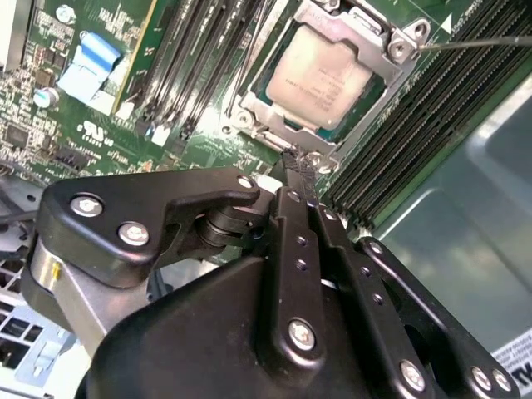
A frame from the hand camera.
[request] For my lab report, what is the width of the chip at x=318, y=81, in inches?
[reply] around 1.7 in
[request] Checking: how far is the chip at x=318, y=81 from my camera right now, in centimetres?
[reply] around 16.3 cm
